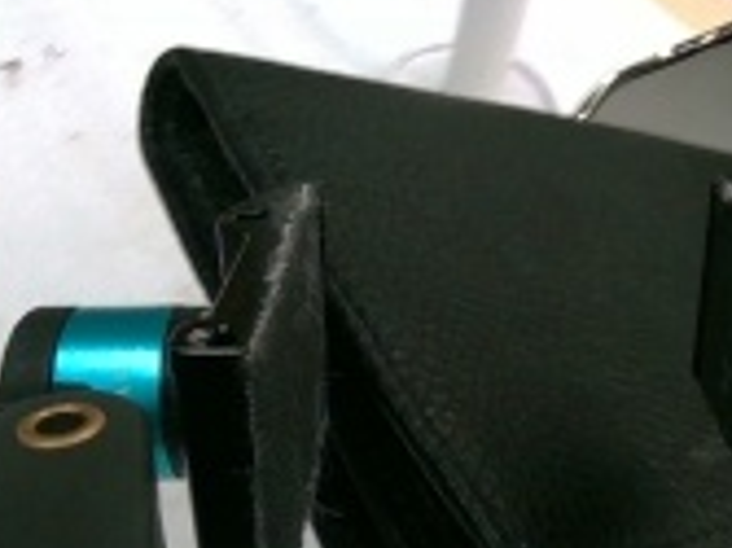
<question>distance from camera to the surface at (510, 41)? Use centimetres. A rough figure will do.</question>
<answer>~30 centimetres</answer>
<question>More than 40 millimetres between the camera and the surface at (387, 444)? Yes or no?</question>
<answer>Yes</answer>
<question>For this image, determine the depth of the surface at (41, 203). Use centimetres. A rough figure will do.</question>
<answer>~28 centimetres</answer>
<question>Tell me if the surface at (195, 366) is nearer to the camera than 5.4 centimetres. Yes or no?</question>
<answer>No</answer>
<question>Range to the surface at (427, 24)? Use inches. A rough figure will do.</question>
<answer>~14 inches</answer>
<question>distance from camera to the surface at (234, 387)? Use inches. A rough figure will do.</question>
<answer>~3 inches</answer>
